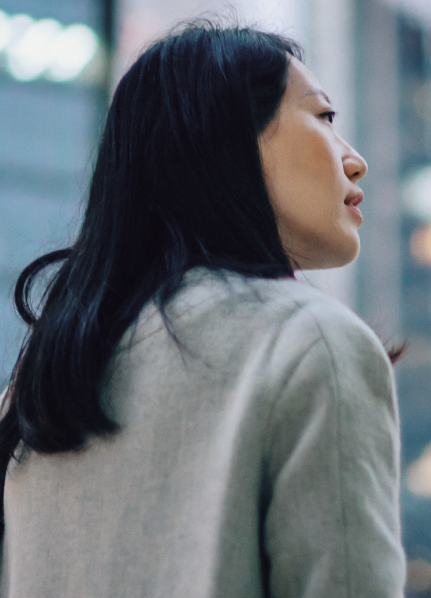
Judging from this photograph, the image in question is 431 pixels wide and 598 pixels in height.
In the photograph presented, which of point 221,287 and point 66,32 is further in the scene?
point 66,32

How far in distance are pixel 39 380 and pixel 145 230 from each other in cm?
22

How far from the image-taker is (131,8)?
4406 cm

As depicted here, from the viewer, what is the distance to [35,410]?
1.11 m

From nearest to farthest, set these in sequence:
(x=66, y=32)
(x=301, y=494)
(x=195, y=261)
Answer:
1. (x=301, y=494)
2. (x=195, y=261)
3. (x=66, y=32)

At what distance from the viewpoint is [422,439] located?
31.8 meters

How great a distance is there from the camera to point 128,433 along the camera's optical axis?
1.05 meters

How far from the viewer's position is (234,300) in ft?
3.43

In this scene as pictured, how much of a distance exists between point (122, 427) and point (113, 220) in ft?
0.89

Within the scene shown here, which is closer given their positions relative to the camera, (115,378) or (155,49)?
(115,378)

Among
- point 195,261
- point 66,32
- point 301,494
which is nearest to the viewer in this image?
point 301,494

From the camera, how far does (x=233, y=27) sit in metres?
1.33

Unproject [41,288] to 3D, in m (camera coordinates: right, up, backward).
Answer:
(-0.23, 0.01, -1.31)

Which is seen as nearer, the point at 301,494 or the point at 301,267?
the point at 301,494

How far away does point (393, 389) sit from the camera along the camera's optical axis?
100cm

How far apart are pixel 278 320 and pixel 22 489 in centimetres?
37

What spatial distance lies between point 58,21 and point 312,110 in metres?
43.0

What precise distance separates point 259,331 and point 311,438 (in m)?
0.13

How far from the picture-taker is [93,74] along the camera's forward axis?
42659 mm

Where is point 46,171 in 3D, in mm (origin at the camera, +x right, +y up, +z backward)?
(-7002, 5281, -41996)

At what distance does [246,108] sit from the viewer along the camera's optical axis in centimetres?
120

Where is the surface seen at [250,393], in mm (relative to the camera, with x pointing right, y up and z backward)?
(34, -91, -967)

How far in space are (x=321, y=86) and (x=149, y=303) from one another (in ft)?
1.29
